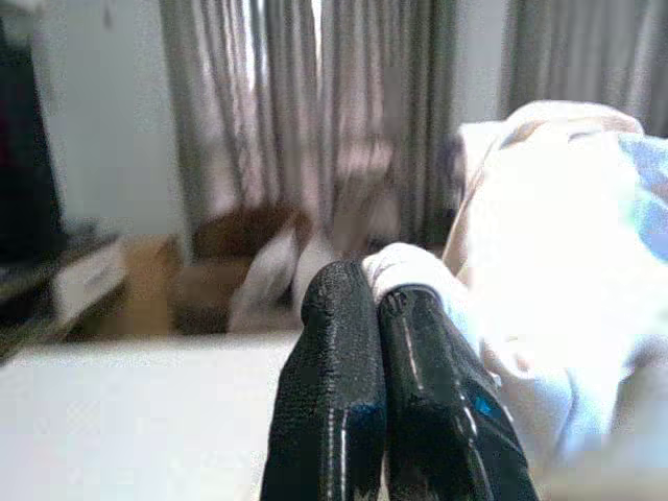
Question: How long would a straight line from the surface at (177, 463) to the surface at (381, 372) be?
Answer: Roughly 47.8cm.

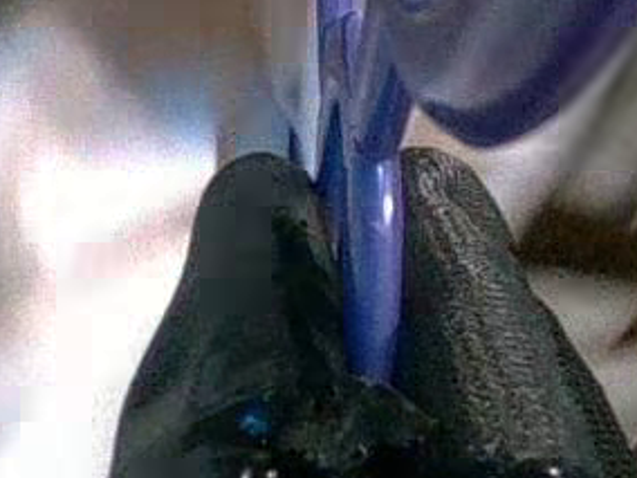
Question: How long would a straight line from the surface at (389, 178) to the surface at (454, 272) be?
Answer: Roughly 0.9cm.

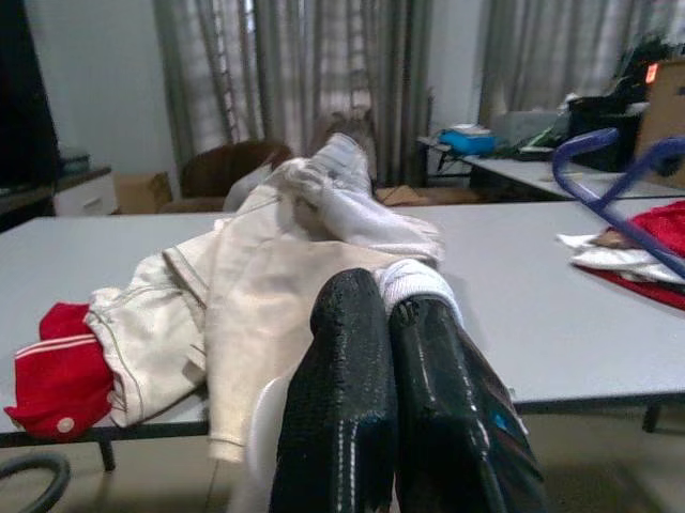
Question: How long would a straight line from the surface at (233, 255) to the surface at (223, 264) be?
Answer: Roughly 1.6cm.

